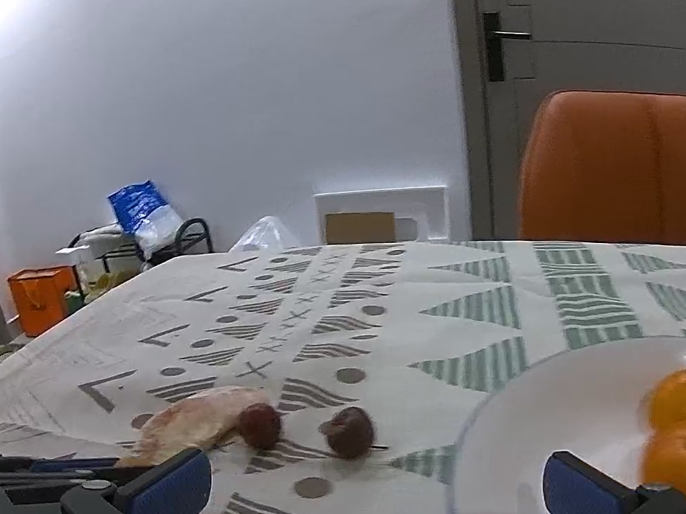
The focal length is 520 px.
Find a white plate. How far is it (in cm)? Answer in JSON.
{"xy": [556, 413], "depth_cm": 23.3}
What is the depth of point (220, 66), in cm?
167.5
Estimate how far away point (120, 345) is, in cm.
40.8
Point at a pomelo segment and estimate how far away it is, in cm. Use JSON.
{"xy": [200, 420], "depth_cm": 27.7}
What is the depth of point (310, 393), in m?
0.309
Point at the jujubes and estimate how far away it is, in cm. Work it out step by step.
Position in the image: (350, 432)
Opposite edges: (339, 412), (362, 457)
Size in pixels = √((362 − 339)² + (457 − 412)²) = 51 px
Physical size ≈ 2.5 cm
Distance = focal length × physical size / size in pixels = 520 × 2.5 / 51 = 25.5 cm
